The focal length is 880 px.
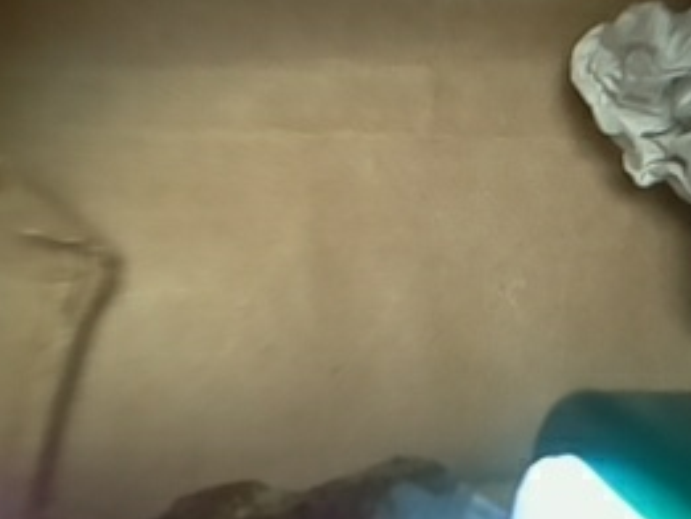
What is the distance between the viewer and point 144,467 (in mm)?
126

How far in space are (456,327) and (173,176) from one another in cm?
4.8

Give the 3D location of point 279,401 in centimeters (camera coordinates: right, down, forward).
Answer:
(-0.9, 2.1, 13.0)

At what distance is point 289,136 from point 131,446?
2.02 inches

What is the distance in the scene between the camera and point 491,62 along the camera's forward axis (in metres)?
0.13

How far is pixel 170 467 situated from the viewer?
12.7cm

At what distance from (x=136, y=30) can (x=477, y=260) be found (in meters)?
0.06

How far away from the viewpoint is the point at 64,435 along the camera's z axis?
0.12 m

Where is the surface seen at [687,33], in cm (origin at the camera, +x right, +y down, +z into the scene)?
(4.5, -3.0, 12.0)

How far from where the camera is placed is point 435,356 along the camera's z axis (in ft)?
0.44

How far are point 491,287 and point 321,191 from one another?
1.14 inches

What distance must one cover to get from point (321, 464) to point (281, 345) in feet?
0.06

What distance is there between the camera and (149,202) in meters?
0.13

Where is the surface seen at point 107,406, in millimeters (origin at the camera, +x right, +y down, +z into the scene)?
(-34, 22, 126)

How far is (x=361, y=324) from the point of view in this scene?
0.435 ft

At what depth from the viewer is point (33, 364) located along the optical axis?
12.4cm

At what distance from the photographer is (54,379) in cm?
12.4

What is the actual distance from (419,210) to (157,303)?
4.2 cm
